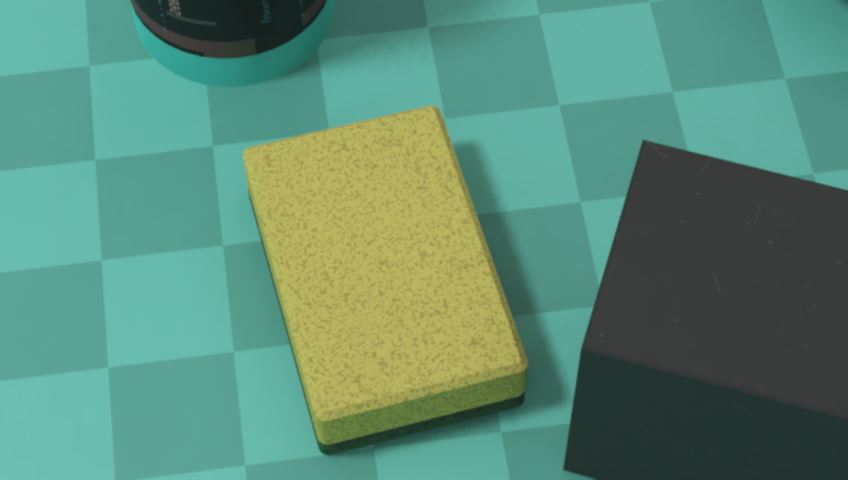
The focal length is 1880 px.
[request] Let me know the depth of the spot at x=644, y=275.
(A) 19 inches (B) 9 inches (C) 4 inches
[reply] A
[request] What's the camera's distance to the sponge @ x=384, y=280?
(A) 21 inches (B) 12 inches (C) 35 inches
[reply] A
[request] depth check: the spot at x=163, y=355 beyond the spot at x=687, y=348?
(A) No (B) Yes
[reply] B
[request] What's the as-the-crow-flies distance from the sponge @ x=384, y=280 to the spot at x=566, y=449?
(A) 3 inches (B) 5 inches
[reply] A
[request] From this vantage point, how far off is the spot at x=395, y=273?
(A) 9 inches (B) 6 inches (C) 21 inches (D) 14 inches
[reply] C
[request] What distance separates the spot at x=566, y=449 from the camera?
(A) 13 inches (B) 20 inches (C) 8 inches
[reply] B
